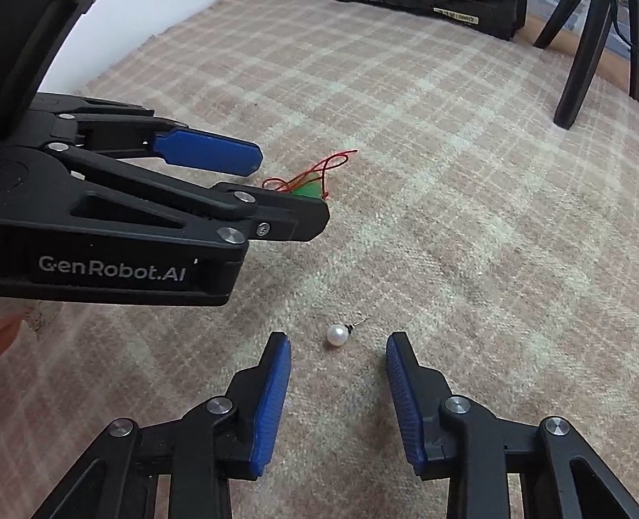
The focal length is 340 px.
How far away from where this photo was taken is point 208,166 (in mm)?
158

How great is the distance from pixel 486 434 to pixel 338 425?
0.07m

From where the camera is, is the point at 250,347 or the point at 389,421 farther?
the point at 250,347

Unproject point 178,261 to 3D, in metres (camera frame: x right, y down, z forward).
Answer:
(-0.033, 0.001, 0.074)

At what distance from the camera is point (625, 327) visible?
10.7cm

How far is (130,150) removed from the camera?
131mm

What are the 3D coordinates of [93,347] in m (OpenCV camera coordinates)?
(-0.123, 0.047, 0.149)

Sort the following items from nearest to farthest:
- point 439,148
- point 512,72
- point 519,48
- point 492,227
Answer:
1. point 492,227
2. point 439,148
3. point 512,72
4. point 519,48

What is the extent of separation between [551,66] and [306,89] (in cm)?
21.9

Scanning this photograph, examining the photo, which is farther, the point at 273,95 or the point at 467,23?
the point at 467,23

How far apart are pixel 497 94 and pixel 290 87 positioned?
0.15 metres

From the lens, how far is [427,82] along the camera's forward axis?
20.7 centimetres

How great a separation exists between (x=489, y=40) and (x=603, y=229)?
213 mm

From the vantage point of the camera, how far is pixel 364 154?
179 millimetres

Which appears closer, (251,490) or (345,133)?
(251,490)

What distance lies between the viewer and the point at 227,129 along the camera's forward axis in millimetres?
211

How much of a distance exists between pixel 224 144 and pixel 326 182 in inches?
2.22

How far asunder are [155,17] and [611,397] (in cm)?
59.2

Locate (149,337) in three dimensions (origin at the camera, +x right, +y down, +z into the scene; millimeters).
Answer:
(-83, 38, 147)

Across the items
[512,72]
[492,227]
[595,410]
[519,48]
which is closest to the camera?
[595,410]

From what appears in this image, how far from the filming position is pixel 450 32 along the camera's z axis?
246mm

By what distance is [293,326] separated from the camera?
138mm

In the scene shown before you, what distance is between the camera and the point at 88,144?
10.9 cm
